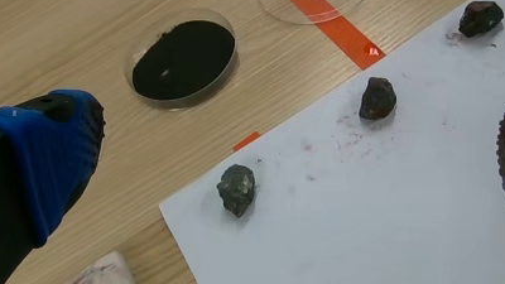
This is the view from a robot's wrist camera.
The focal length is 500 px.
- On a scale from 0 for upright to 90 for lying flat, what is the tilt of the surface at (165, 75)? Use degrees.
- about 88 degrees
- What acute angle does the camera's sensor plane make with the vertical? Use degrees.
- about 57 degrees
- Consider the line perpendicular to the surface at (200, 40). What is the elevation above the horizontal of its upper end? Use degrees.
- about 87 degrees
